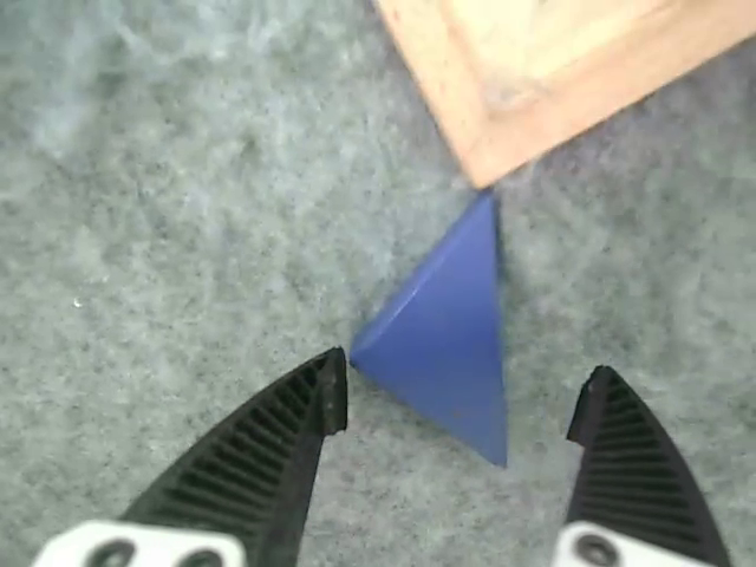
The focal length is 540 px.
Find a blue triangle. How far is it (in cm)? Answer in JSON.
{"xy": [431, 349], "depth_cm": 11.5}
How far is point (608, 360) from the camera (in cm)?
13.1
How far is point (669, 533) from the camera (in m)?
0.077
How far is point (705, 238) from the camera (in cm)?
12.2
